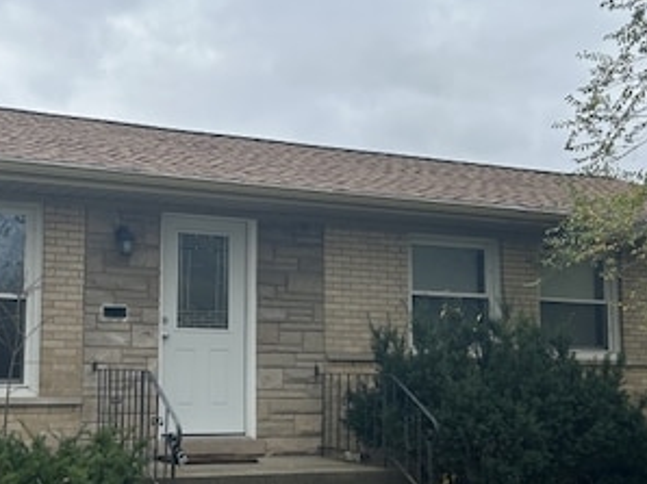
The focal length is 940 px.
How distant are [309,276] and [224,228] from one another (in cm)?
90

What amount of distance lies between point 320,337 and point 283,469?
167 cm

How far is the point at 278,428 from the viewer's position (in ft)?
27.0

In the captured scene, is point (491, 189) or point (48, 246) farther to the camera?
point (491, 189)

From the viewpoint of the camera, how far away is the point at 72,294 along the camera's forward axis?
7341 mm

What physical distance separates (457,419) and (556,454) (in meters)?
0.82

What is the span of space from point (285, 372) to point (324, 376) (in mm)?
392

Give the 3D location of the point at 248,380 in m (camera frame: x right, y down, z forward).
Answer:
(-0.66, 1.23, 8.20)

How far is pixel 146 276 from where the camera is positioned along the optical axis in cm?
779

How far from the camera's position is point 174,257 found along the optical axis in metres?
8.09

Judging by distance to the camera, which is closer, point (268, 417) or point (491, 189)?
point (268, 417)

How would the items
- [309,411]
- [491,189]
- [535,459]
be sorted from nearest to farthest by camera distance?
[535,459], [309,411], [491,189]

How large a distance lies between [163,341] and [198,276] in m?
0.68

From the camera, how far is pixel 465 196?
30.5ft

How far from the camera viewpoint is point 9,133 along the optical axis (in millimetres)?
8110

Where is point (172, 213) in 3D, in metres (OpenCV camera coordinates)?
(-1.32, -0.25, 8.08)

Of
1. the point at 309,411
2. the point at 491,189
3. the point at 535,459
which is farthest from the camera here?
the point at 491,189

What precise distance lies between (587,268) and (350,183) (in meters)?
2.97

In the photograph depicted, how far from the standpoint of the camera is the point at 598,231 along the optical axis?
25.2 ft

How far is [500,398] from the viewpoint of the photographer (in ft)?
23.8

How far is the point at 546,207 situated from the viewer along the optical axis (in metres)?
9.46

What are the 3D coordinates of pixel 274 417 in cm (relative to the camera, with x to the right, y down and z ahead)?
(-44, 155, 823)

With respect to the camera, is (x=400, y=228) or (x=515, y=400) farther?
(x=400, y=228)
